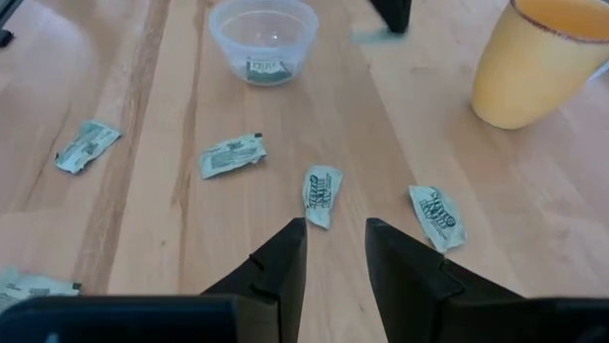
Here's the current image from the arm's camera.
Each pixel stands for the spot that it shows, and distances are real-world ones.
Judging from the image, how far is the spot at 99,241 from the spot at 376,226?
About 21.3 centimetres
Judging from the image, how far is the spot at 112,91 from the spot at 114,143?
About 7.4 centimetres
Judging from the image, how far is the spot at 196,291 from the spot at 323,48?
About 30.0 centimetres
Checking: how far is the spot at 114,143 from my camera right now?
About 27.8 centimetres
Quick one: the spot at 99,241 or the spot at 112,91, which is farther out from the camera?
The spot at 112,91
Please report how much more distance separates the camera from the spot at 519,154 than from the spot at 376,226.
About 19.9 centimetres
